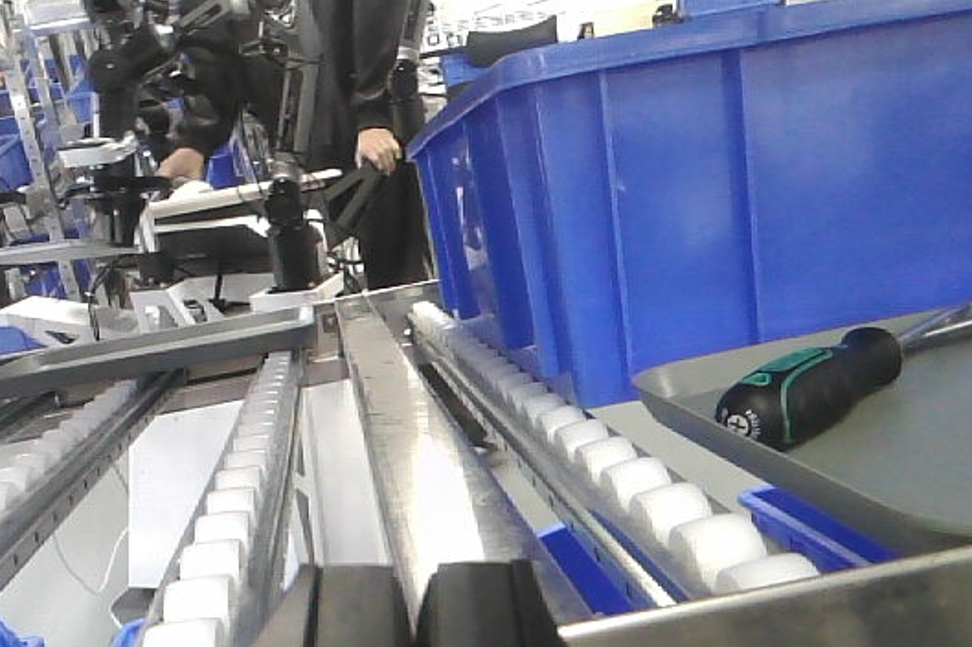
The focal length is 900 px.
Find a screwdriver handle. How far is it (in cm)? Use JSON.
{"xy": [794, 397], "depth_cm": 32.6}
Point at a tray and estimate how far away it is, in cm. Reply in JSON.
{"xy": [934, 445], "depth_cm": 31.6}
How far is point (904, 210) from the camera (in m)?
0.447
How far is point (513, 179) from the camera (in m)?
0.453
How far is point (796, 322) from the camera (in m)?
0.453
